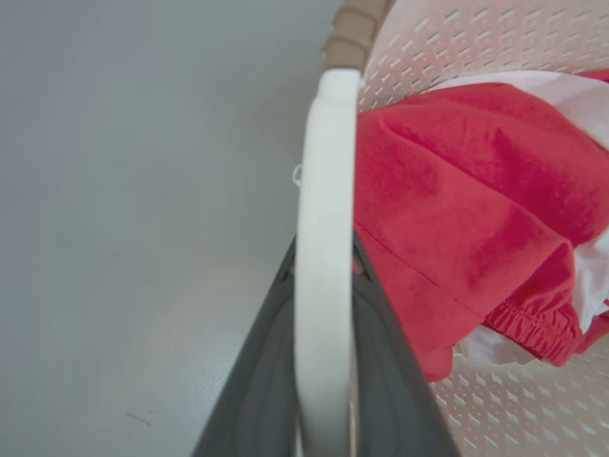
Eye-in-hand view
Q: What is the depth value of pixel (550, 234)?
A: The camera is separated from pixel (550, 234) by 116 millimetres.
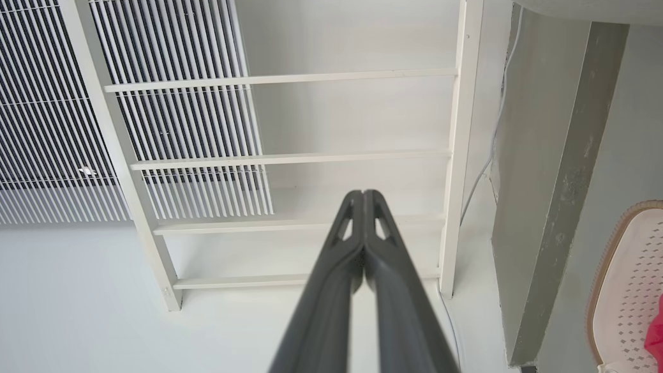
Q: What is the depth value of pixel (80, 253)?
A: The camera is separated from pixel (80, 253) by 1134 millimetres.
